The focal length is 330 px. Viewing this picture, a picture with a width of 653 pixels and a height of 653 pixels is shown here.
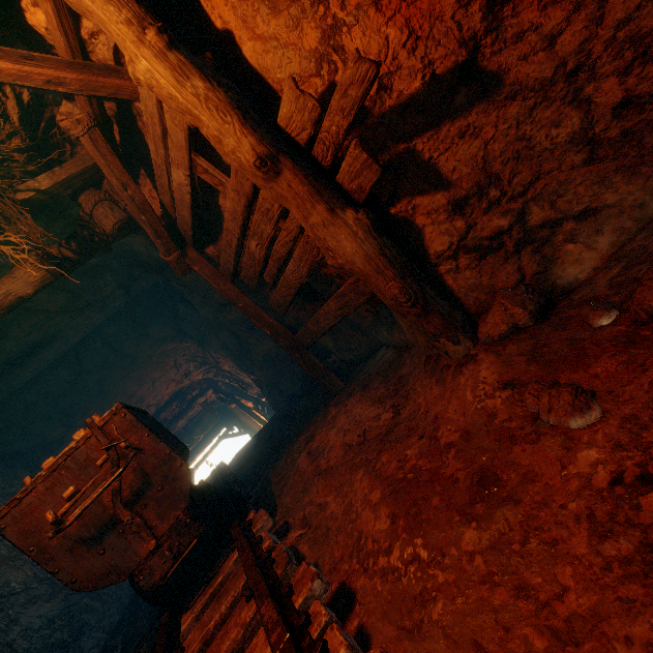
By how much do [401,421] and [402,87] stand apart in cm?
227

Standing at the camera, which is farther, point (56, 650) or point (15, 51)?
point (56, 650)

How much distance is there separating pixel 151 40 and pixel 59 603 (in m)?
7.40

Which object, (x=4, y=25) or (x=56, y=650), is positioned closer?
(x=4, y=25)

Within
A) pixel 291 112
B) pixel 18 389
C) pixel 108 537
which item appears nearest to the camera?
pixel 291 112

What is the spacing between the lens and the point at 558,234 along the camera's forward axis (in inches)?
77.4

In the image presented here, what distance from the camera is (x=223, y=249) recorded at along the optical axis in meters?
3.89

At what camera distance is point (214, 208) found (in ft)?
13.3

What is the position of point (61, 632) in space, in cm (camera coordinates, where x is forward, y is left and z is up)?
(477, 384, -443)

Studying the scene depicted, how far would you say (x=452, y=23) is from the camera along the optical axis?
1633mm

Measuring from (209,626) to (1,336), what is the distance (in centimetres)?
580

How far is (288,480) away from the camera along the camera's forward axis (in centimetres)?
353

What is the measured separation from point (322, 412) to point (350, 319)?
1.36 m

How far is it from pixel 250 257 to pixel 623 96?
304 centimetres

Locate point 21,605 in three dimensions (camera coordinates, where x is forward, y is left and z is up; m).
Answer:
(4.75, 4.40, -4.03)

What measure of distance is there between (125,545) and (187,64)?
3195mm

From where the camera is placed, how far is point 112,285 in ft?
22.3

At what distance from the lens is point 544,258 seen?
2004 millimetres

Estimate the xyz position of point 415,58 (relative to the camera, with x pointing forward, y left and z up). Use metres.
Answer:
(1.76, -0.47, 1.42)

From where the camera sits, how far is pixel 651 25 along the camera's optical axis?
1338 mm

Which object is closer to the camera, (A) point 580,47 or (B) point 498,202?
(A) point 580,47

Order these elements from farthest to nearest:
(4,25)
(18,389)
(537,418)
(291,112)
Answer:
(18,389) > (4,25) > (291,112) > (537,418)

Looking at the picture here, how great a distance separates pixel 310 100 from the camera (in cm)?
184
